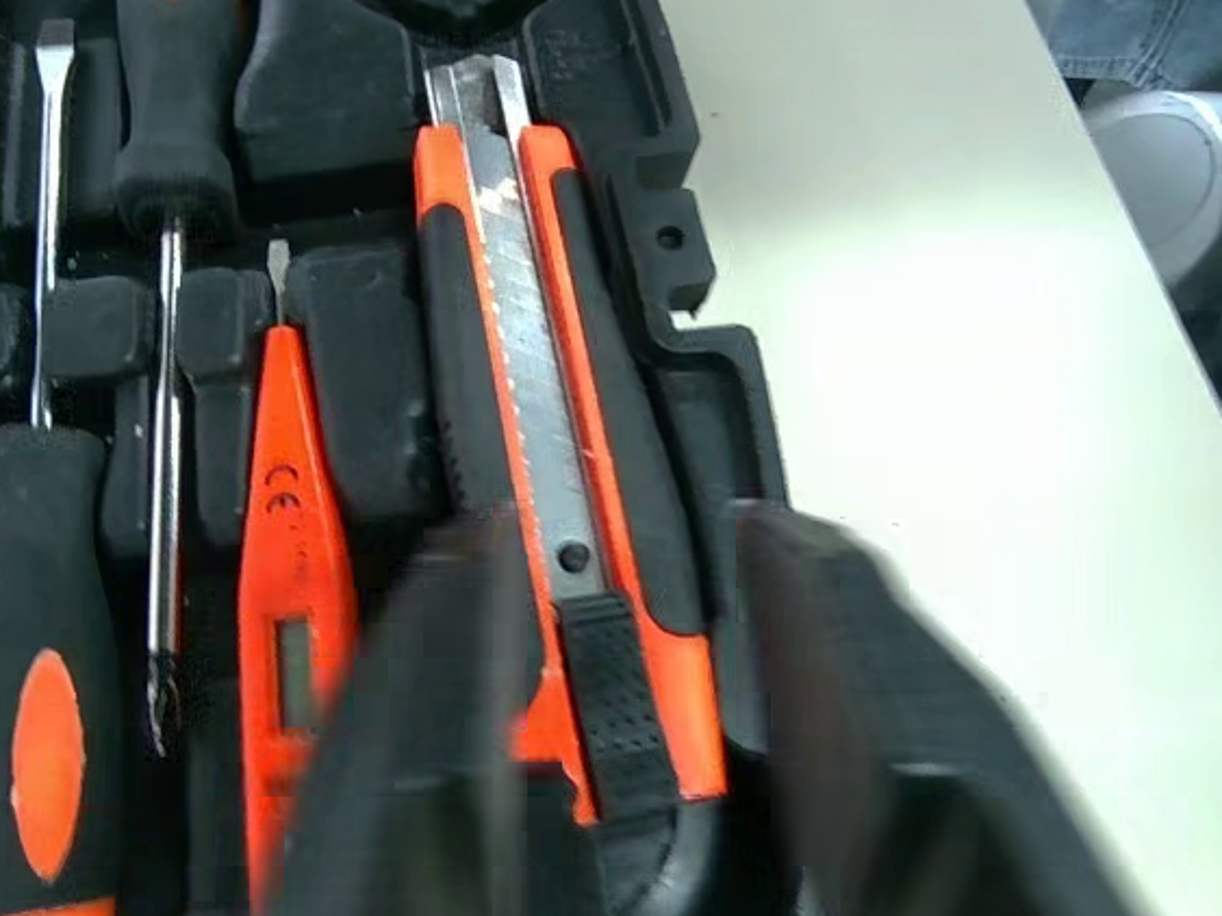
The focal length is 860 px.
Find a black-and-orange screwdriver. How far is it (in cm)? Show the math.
Location: (294, 569)
Endpoints: (239, 580), (352, 580)
Apparent size = 352 − 239 = 113 px
Actual size ≈ 1.7 cm
Depth = focal length × actual size / apparent size = 860 × 1.7 / 113 = 12.9 cm
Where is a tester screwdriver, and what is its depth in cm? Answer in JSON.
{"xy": [33, 734], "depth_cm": 12.3}
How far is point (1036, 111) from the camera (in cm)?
19.6
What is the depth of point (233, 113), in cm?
16.5
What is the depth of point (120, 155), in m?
0.16
